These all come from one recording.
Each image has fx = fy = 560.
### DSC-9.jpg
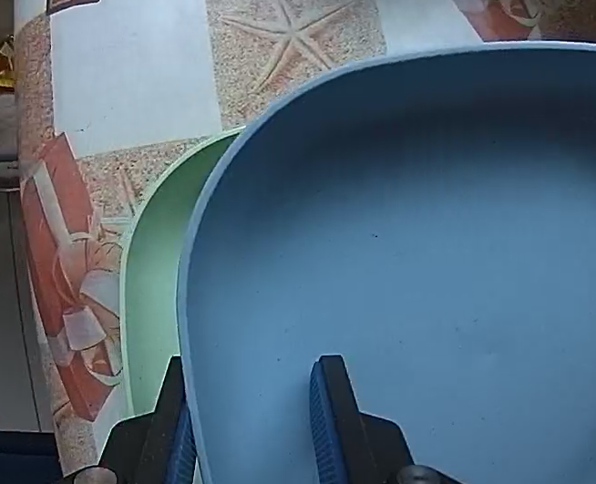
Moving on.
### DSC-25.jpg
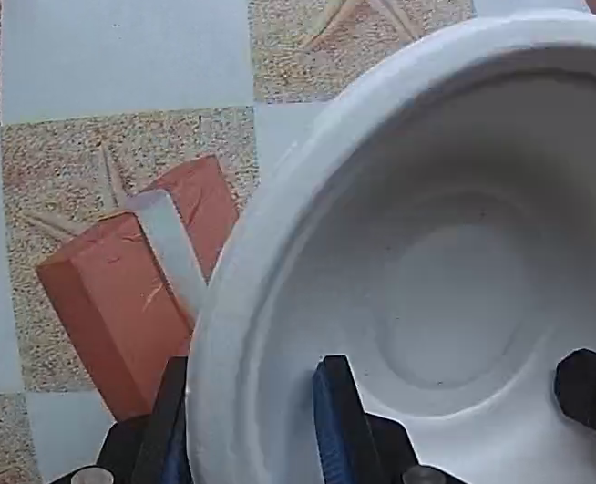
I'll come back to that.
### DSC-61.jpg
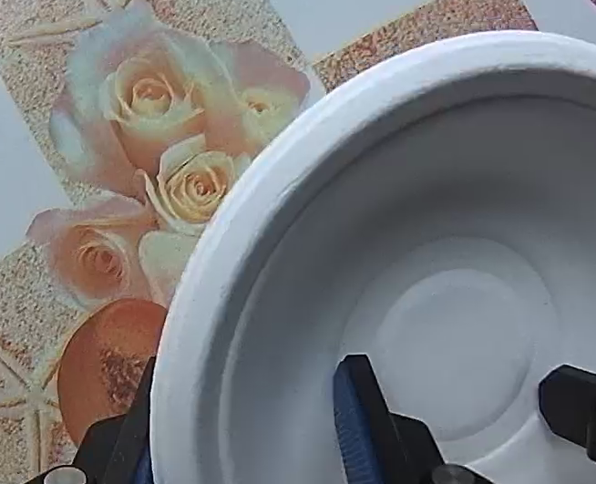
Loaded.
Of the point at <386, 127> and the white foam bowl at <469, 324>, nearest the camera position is the point at <386, 127>.
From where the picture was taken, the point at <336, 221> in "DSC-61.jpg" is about 10.4 centimeters away.
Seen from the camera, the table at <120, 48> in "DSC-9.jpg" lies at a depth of 18.9 centimeters.
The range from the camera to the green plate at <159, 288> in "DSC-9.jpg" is 16.4 centimeters.
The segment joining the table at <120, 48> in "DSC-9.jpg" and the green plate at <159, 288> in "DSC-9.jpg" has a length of 9.1 centimeters.
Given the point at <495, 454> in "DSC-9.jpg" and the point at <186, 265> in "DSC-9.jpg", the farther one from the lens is the point at <495, 454> in "DSC-9.jpg".
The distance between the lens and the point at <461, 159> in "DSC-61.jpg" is 10.9 centimeters.
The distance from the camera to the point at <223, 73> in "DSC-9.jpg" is 18.9 centimeters.
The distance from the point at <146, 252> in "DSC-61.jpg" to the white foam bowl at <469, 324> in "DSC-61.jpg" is 7.7 centimeters.
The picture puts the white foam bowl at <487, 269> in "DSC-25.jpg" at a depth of 13.2 centimeters.
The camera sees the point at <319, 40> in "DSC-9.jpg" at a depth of 19.1 centimeters.
